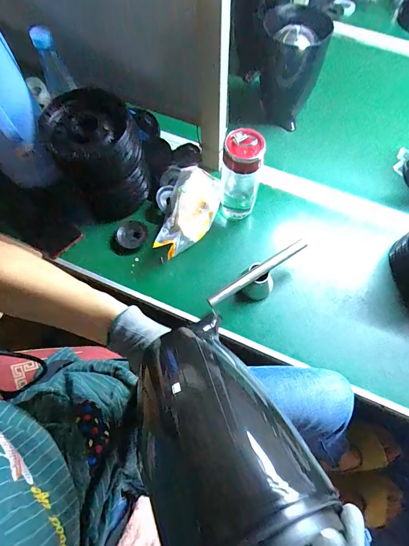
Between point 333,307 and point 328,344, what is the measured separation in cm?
6.9

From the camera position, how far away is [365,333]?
0.573 m

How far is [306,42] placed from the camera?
2.149ft

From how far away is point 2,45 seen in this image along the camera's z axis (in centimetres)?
43.2

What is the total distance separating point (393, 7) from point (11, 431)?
1.401 metres

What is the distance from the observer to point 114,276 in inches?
24.88

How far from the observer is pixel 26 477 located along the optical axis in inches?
12.06

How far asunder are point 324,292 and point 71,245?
1.621 feet

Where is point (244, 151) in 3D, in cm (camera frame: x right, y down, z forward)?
(6.3, -19.2, 52.4)

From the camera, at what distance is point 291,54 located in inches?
26.07

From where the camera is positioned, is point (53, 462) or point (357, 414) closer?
point (53, 462)

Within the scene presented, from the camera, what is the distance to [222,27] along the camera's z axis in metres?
0.482

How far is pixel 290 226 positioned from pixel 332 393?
341 millimetres

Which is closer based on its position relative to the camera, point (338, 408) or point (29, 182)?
point (338, 408)

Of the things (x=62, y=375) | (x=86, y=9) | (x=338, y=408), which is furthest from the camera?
(x=62, y=375)

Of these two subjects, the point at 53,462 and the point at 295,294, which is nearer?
the point at 53,462

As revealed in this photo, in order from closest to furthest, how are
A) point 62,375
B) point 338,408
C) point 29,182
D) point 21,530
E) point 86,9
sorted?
point 21,530 < point 86,9 < point 338,408 < point 62,375 < point 29,182

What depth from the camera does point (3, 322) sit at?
583 mm

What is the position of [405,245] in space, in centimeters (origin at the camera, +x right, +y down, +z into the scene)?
(37.5, -5.1, 59.9)

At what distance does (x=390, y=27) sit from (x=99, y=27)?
1.076 m

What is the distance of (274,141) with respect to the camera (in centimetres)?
82.5

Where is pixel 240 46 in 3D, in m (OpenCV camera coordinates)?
(0.100, -0.625, 0.922)

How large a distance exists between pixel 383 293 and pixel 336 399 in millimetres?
256
